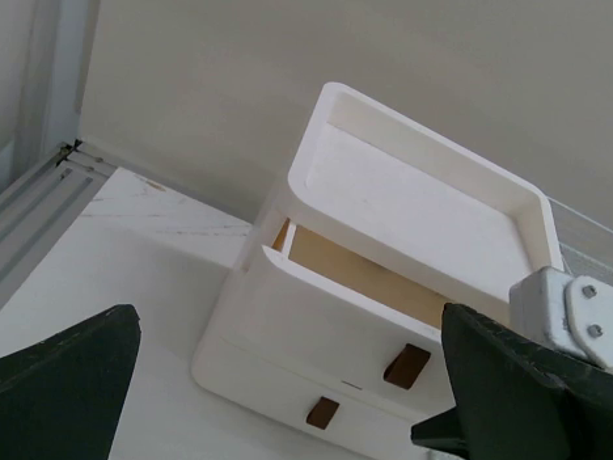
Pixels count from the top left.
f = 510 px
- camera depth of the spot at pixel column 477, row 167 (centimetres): 53.7
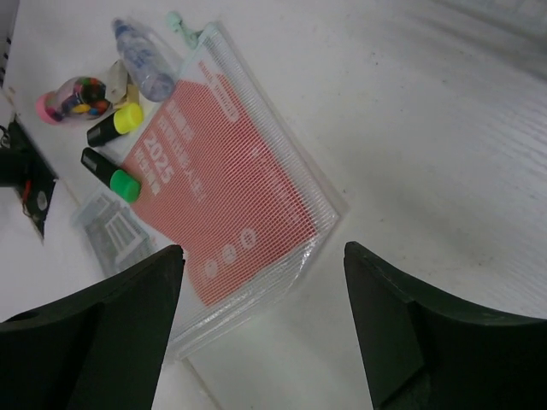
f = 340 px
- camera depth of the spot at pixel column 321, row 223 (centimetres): 24.7
